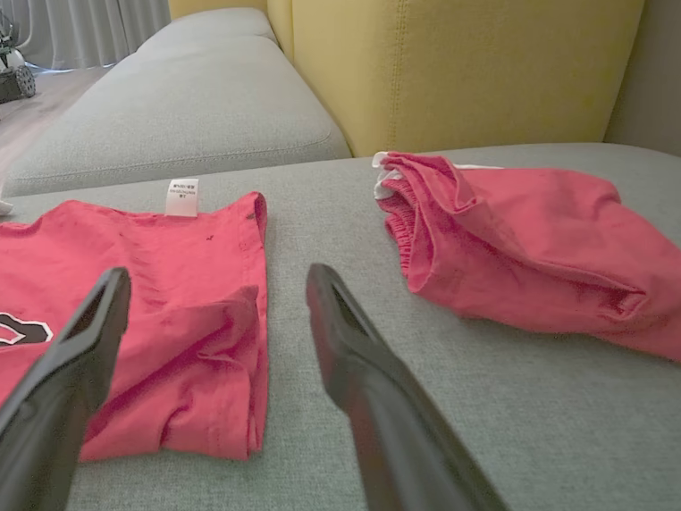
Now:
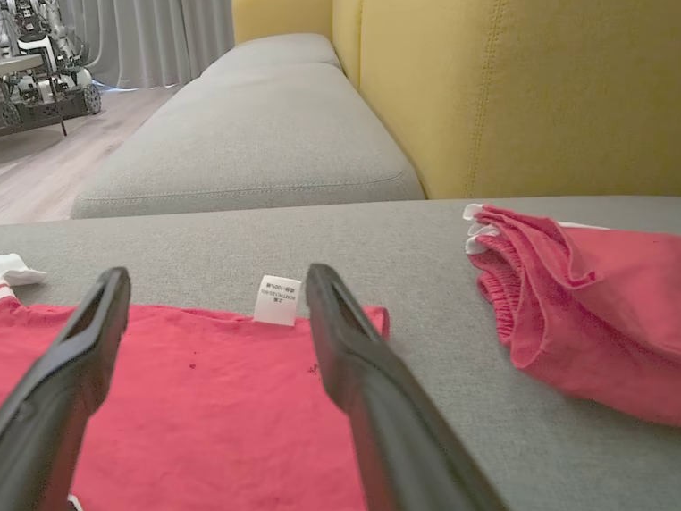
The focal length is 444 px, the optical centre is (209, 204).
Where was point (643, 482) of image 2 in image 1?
[527, 386]
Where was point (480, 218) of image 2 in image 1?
[386, 164]
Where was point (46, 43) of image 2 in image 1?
out of view
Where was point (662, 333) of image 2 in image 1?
[538, 250]
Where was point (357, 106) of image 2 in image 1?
[289, 75]
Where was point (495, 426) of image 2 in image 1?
[397, 349]
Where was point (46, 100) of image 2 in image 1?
out of view
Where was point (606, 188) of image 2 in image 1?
[511, 138]
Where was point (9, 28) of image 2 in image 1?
out of view
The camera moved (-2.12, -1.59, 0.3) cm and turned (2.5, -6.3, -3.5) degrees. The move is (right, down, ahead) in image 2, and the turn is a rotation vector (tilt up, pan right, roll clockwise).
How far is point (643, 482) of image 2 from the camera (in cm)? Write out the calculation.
In image 1: (527, 386)
Lens distortion: too large to triangulate
Estimated depth ≈ 17.8 cm
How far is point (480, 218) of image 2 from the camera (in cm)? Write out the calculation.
In image 1: (386, 164)
Lens distortion: small
Corrected for the turn = (386, 164) rotated by (-2.5, 6.3, 3.5) degrees = (447, 195)
Shift in x = 447 - 480 = -33 px
Pixels from centre = 447 - 209 = 238 px
Depth = (focal length · move right - pixels from centre · move ahead) / shift = (444 · (-2.12) - 238 · 0.3) / (-33) = (-941.28 - 71.4) / (-33) = -1012.68 / (-33) = 30.7 cm
